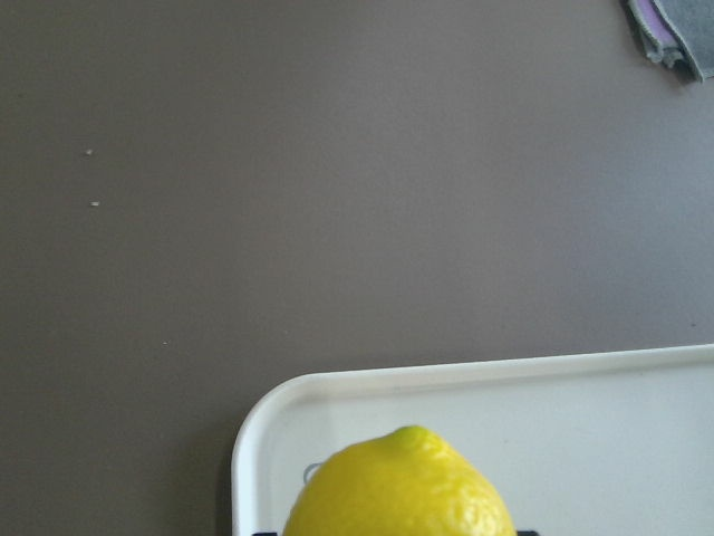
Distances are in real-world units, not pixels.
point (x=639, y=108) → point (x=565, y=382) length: 19.7 cm
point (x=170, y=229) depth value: 23.5 cm
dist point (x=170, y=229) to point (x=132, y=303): 3.7 cm
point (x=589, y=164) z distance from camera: 31.2 cm
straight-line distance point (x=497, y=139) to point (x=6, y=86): 25.0 cm
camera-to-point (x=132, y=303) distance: 22.2 cm
